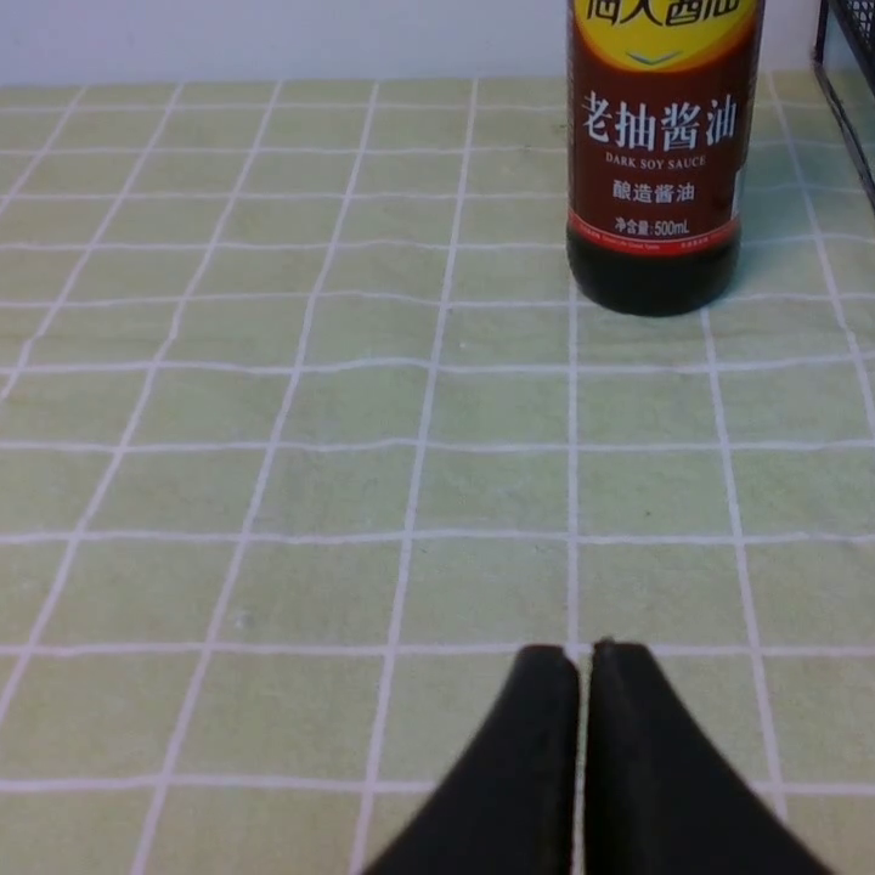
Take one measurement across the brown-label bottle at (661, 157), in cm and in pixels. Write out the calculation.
Actual size ≈ 6.0 cm
Edges: (569, 157), (745, 158)
Size in the image = √((745 − 569)² + (158 − 157)²) = 176 px
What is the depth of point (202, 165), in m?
0.490
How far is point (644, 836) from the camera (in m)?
0.078
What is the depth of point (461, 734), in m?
0.278
